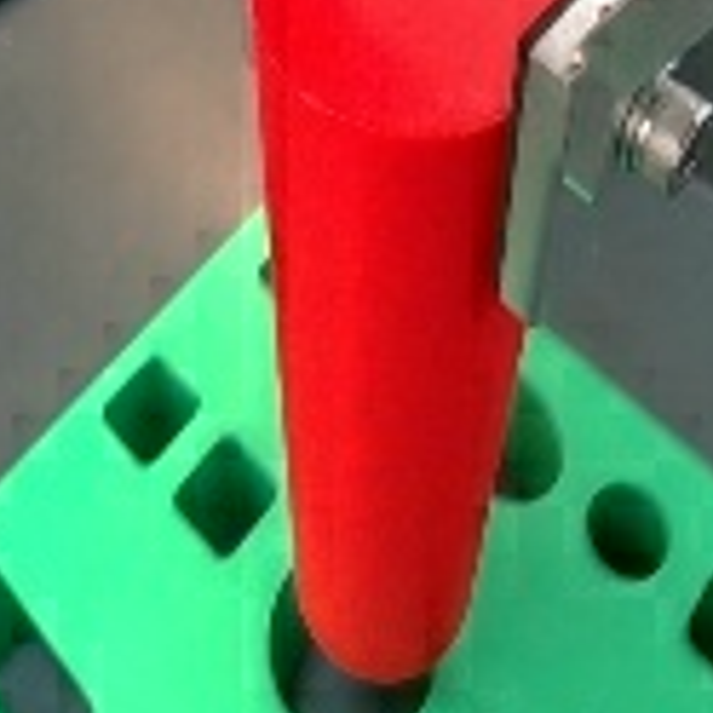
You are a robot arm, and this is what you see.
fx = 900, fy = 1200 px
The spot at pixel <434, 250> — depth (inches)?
5.3 in.
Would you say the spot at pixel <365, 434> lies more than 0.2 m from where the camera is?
No.
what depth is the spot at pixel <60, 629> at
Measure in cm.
27.9 cm.
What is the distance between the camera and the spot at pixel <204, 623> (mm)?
278 mm.
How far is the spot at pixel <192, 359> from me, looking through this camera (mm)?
322 mm.
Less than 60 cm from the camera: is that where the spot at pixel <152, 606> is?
Yes.
